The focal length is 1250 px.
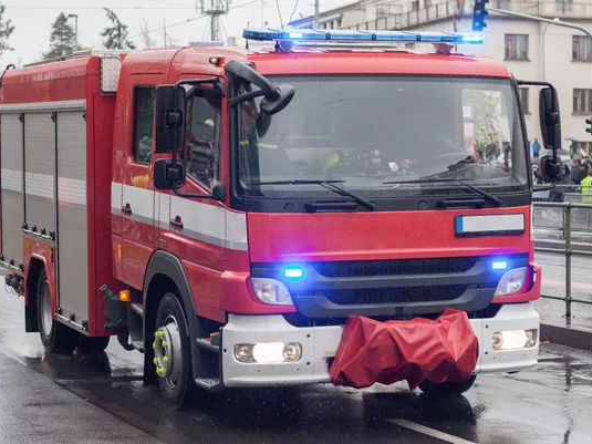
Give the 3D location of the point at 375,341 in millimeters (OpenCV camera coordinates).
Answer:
(483, 724, 7559)

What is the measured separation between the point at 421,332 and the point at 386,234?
0.65m

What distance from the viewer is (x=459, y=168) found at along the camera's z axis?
8080 mm

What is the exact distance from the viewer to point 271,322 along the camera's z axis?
24.9 feet

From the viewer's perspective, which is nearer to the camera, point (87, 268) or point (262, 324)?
point (262, 324)

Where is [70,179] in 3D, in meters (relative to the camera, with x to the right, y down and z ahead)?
(-1.87, -0.35, 10.31)

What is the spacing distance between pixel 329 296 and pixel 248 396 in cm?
185

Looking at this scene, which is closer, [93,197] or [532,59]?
[93,197]

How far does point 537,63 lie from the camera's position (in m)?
74.3

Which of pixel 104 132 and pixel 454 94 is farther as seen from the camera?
pixel 104 132

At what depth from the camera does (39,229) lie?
11.4m

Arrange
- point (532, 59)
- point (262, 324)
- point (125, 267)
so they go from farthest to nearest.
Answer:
point (532, 59) > point (125, 267) > point (262, 324)

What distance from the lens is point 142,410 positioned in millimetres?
8858

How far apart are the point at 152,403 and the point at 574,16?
71379mm

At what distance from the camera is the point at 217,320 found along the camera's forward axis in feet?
25.5

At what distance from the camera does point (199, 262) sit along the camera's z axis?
8081 millimetres

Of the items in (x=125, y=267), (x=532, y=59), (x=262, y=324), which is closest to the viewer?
(x=262, y=324)

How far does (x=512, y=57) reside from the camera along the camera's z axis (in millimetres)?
73923

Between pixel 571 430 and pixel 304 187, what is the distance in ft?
7.68

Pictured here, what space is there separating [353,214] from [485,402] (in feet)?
7.12

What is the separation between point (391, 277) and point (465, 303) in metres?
0.53

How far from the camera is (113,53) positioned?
32.8 feet

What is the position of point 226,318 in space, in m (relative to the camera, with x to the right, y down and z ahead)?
(-0.43, 0.59, 7.70)
